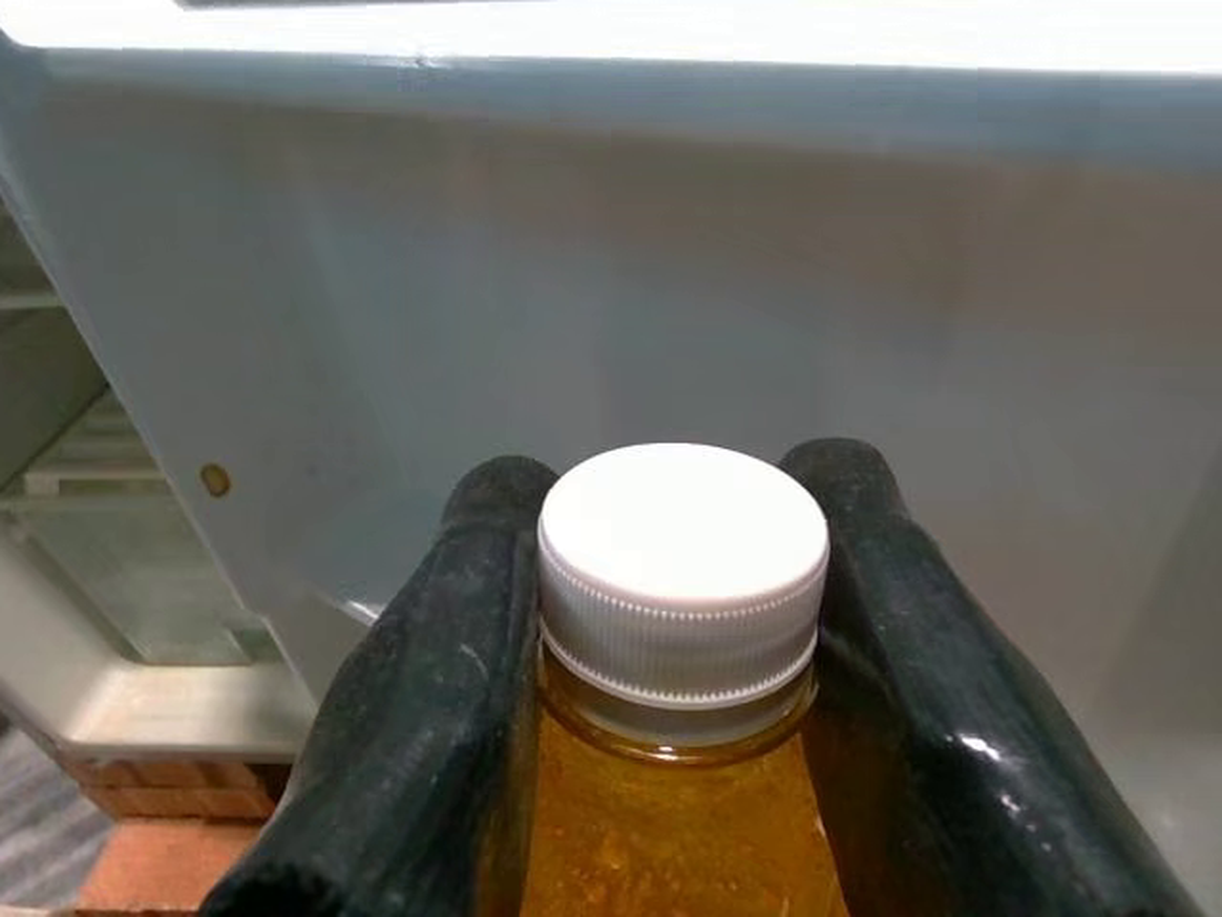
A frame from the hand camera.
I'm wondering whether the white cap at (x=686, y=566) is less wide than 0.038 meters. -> yep
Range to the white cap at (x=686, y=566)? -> 7 centimeters
